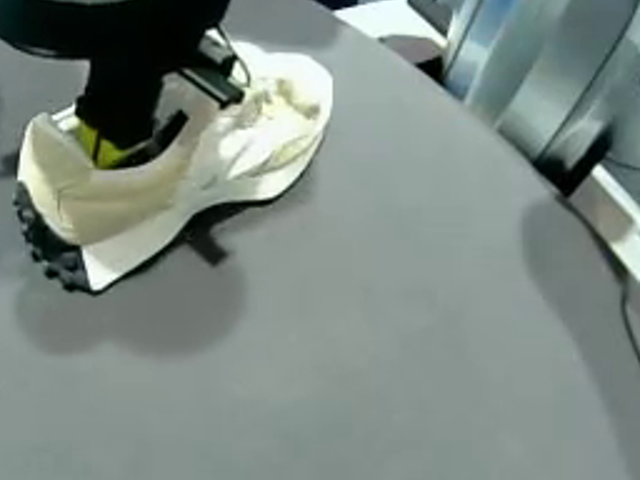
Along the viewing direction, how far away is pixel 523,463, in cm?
~35 cm
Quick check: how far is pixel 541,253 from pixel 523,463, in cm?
~21 cm
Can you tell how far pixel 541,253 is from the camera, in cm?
~48 cm
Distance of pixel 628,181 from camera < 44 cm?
no
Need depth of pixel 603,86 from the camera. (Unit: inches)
~30 in
